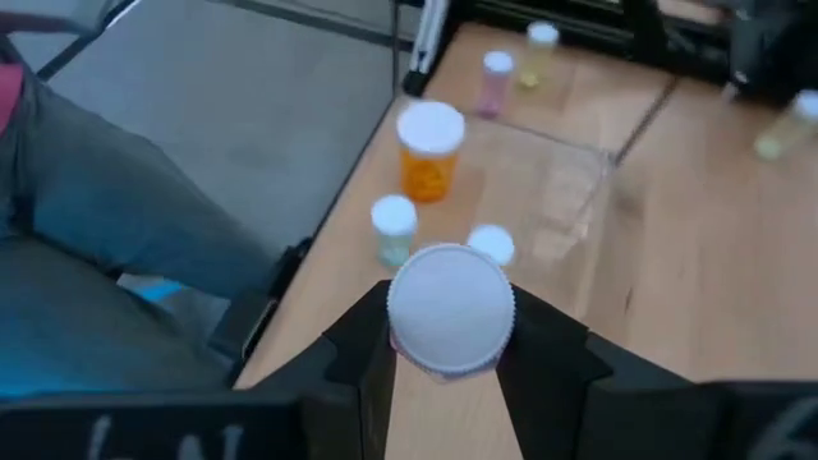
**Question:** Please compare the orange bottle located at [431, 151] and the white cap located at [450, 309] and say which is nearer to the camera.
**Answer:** The white cap is nearer the lens.

